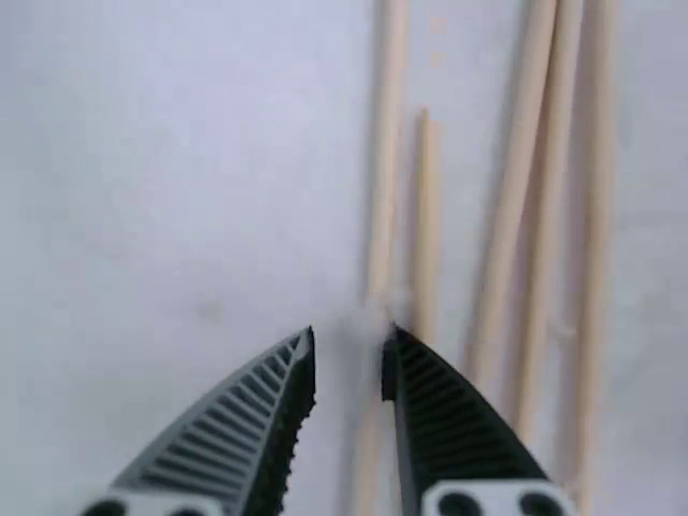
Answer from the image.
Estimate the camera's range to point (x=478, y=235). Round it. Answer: It's roughly 5 inches from the lens.
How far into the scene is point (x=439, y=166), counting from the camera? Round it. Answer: Close to 5 inches.
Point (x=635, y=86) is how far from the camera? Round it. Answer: The depth is 4 inches.
